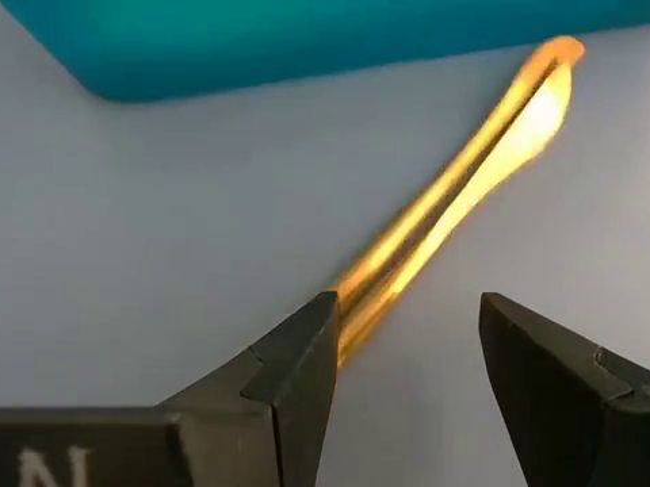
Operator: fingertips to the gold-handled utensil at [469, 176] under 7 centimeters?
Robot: yes
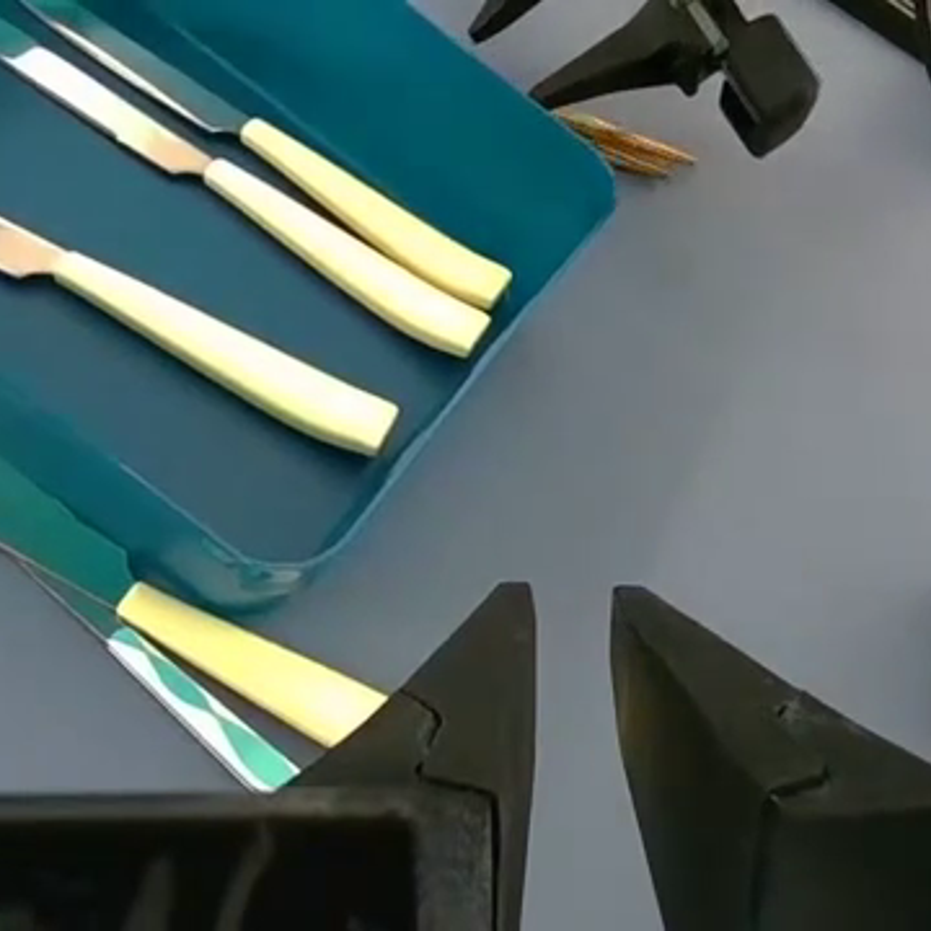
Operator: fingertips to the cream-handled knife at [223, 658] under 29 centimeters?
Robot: yes
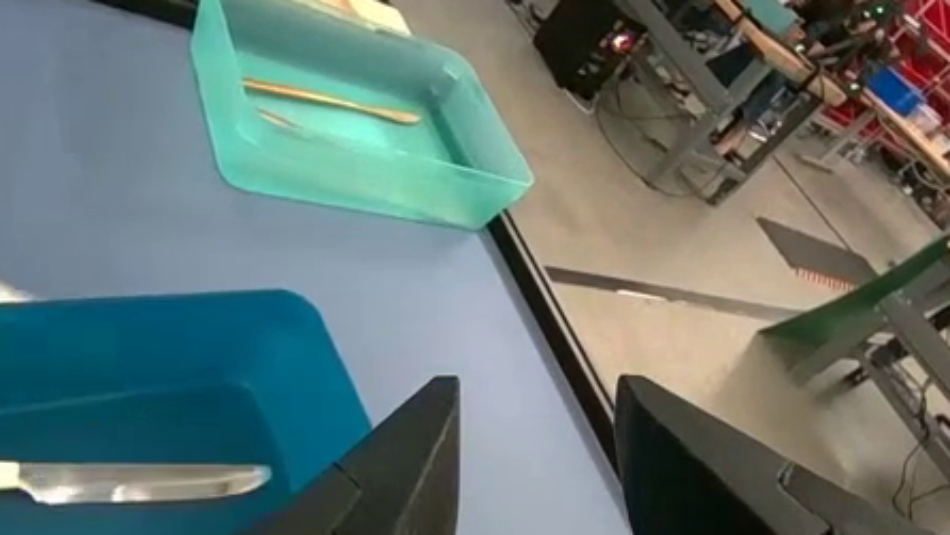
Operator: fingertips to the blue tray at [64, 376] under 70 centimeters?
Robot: yes
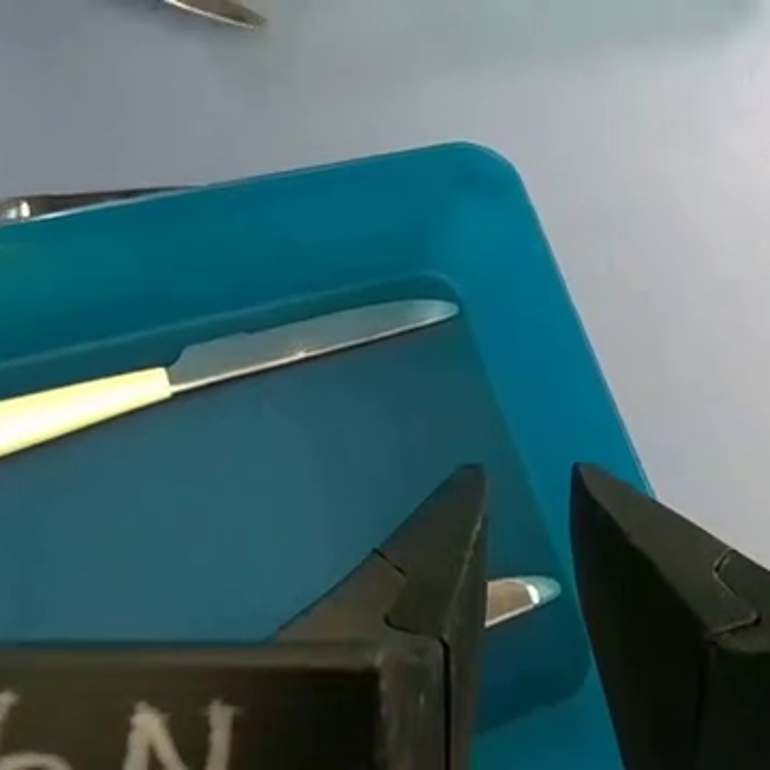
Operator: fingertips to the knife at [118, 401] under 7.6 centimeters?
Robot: no
